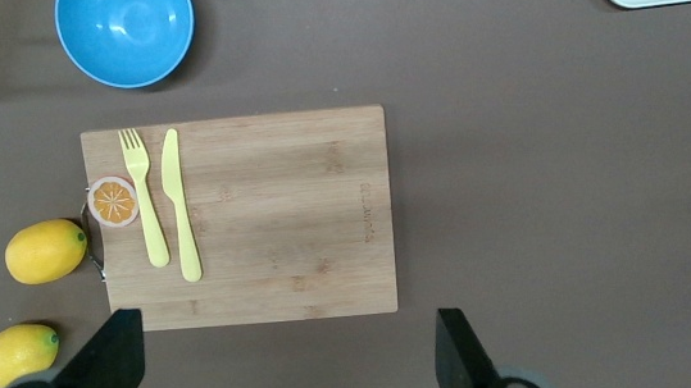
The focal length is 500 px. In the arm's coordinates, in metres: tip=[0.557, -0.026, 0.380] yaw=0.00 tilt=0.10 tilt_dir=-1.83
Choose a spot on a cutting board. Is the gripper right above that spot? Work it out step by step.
Cutting board: at (287, 190)
Where the gripper would land: (321, 125)
Gap right in the picture ≈ -0.038 m
Gap up in the picture ≈ -0.070 m
Picture right, in the arm's axes = (cos(yaw), sin(yaw)) = (cos(0.00), sin(0.00)) = (1.000, 0.000)
Picture up, in the arm's axes = (-sin(yaw), cos(yaw)) = (0.000, 1.000)
Move = gap right × picture right + gap up × picture up = -0.038 × (1.000, 0.000) + (-0.070) × (0.000, 1.000) = (-0.038, -0.070) m
New position = tip + move = (0.557, -0.026) + (-0.038, -0.070) = (0.519, -0.096) m
Length of the move = √((-0.038)² + (-0.070)²) = 0.080 m
Lined up (within 0.02 m)? 0.080 ≥ 0.02, so no
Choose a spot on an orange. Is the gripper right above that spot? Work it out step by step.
Orange: at (110, 196)
Where the gripper would land: (321, 125)
Gap right in the picture ≈ -0.232 m
Gap up in the picture ≈ -0.074 m
Picture right, in the arm's axes = (cos(yaw), sin(yaw)) = (cos(0.00), sin(0.00)) = (1.000, 0.000)
Picture up, in the arm's axes = (-sin(yaw), cos(yaw)) = (0.000, 1.000)
Move = gap right × picture right + gap up × picture up = -0.232 × (1.000, 0.000) + (-0.074) × (0.000, 1.000) = (-0.232, -0.074) m
New position = tip + move = (0.557, -0.026) + (-0.232, -0.074) = (0.325, -0.100) m
Length of the move = √((-0.232)² + (-0.074)²) = 0.244 m
Lined up (within 0.02 m)? 0.244 ≥ 0.02, so no
